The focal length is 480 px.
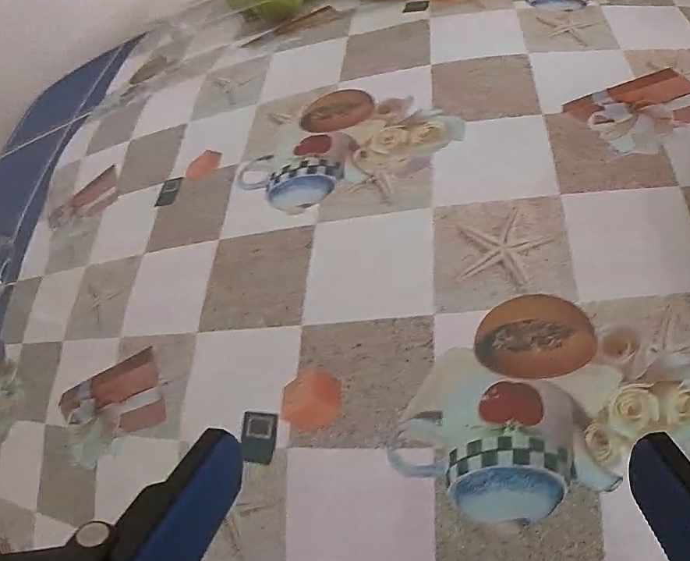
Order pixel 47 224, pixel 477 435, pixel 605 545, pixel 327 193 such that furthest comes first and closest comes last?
pixel 47 224, pixel 327 193, pixel 477 435, pixel 605 545

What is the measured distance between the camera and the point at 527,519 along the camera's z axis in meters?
0.158

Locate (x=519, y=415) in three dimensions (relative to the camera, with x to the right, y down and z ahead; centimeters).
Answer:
(6.9, 5.5, 17.8)

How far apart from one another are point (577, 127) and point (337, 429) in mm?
204

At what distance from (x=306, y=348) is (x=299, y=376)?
14 millimetres

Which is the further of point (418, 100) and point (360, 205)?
point (418, 100)

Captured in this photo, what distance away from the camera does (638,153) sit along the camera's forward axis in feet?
0.706

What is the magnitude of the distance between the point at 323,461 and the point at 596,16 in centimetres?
34.0

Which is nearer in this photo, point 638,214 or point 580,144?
point 638,214

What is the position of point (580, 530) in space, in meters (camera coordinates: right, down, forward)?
(0.086, 0.096, 0.148)

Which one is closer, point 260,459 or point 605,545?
point 605,545

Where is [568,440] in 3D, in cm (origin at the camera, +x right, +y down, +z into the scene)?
(8.6, 6.3, 16.6)

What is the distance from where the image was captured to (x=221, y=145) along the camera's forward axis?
335mm

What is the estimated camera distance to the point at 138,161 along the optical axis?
1.206 ft

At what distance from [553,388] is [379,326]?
8.3cm

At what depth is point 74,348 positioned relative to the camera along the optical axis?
294mm

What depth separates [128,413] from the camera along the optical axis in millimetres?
250

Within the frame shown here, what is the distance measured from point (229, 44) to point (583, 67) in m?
0.324

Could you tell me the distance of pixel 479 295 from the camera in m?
0.211

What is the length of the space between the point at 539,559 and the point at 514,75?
0.884 feet

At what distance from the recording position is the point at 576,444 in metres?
0.164

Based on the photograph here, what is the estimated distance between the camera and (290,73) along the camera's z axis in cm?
34.9

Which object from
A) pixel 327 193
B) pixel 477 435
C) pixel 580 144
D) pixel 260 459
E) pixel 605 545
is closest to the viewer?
pixel 605 545
